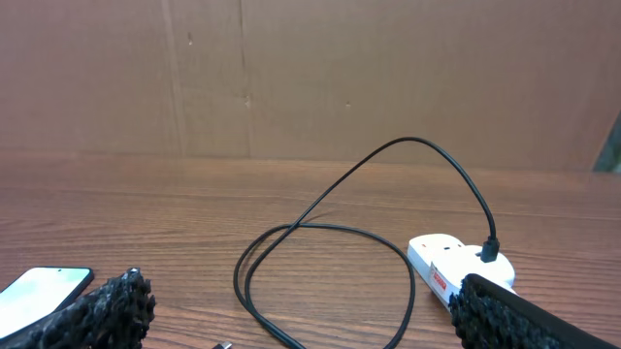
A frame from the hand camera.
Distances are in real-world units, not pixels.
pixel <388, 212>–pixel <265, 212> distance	18.2 cm.
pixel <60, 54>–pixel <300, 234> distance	58.6 cm.
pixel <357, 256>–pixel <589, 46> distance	52.4 cm.
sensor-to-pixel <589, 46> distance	51.2 cm.
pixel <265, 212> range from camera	46.4 cm.
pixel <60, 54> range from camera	59.9 cm.
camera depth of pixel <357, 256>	38.0 cm.
